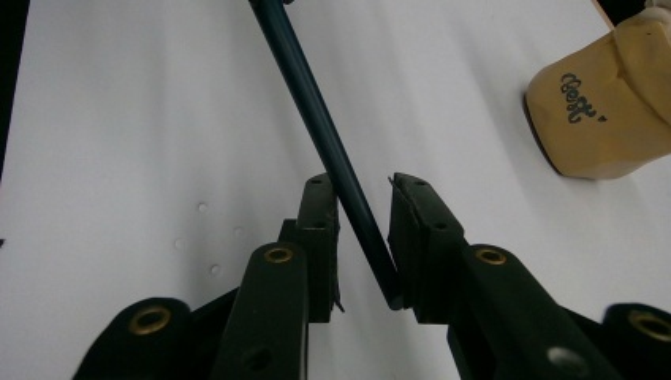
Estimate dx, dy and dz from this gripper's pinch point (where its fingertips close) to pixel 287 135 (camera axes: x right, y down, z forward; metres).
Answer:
(-0.029, -0.030, 0.035)

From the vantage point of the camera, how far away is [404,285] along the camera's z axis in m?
0.082

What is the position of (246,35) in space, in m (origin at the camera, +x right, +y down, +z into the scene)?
(-0.042, -0.073, 0.162)

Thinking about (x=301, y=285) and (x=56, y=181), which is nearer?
(x=301, y=285)

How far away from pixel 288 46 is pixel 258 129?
72mm

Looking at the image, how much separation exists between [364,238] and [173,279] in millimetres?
65

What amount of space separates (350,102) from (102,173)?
110 millimetres

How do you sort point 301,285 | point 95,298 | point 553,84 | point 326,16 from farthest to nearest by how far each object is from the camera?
point 553,84
point 326,16
point 95,298
point 301,285

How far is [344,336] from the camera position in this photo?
0.121m

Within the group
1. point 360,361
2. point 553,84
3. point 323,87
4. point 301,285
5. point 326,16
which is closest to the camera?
point 301,285

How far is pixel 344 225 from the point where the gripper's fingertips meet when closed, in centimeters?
2.2

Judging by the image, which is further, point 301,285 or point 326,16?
point 326,16

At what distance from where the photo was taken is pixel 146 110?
128 millimetres

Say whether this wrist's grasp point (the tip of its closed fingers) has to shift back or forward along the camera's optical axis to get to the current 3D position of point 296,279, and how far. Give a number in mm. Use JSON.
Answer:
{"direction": "back", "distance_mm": 52}

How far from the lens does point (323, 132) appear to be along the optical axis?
0.077 m

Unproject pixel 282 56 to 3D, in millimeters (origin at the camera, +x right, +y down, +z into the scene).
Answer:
(-11, -29, 75)

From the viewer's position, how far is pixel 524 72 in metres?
0.258

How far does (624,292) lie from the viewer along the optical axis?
193 mm

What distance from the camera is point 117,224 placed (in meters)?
0.108

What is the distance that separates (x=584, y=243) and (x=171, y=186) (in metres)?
0.219

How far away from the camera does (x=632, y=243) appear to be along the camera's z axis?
21.8 centimetres

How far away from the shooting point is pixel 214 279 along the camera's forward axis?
0.113m

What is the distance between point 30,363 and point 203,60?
118 mm

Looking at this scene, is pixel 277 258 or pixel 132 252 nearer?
pixel 277 258

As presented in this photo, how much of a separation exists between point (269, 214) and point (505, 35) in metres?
0.251

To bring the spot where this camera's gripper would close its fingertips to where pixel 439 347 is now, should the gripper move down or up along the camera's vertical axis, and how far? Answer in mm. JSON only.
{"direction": "down", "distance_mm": 55}

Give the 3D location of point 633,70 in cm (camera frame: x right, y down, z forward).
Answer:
(15.2, -6.1, 17.3)
